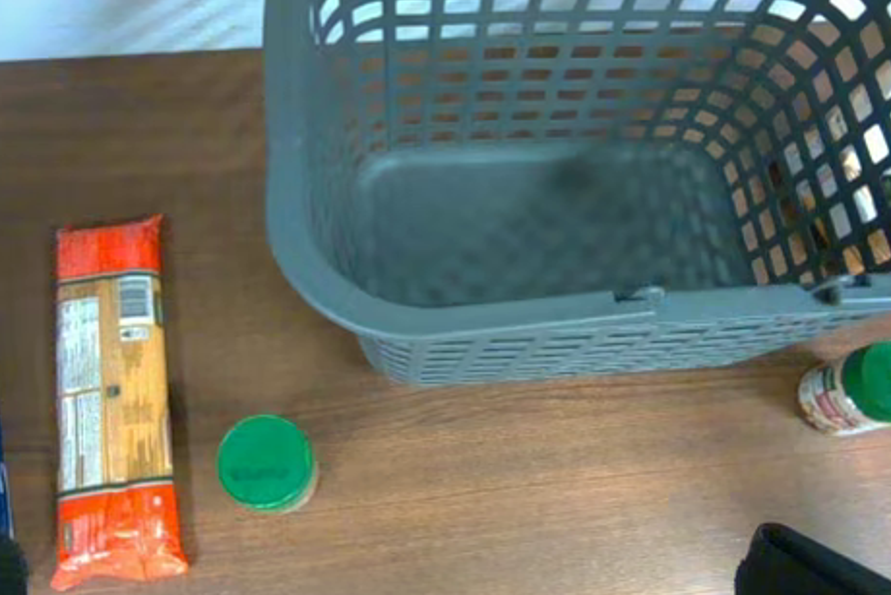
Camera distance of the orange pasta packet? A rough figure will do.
approximately 0.50 m
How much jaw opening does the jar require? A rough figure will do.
approximately 0.07 m
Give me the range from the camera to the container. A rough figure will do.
approximately 0.28 m
